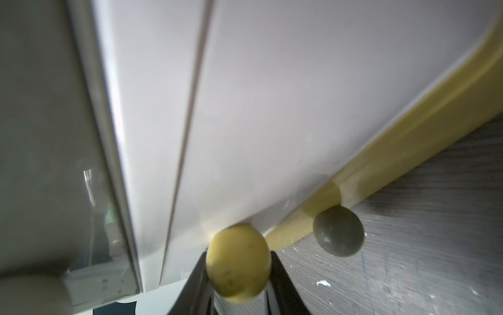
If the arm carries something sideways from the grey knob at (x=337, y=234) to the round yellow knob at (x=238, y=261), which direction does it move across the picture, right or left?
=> left
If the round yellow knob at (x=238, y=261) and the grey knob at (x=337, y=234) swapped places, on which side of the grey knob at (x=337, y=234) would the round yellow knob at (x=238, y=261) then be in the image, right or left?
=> right
